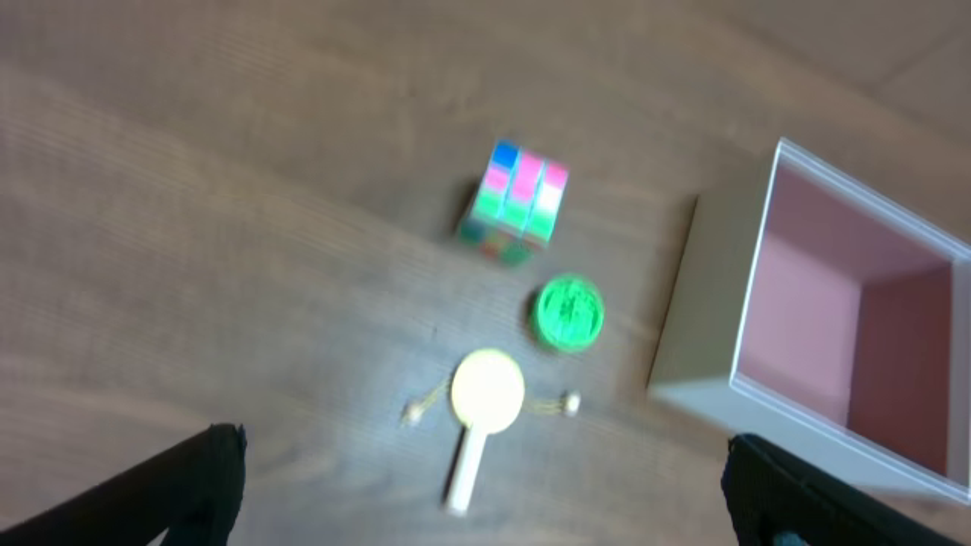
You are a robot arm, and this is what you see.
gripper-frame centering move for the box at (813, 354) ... 0.29 m to the right, 0.18 m down.
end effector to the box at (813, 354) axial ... 0.29 m.
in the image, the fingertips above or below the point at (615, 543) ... Above.
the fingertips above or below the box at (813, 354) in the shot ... Below.
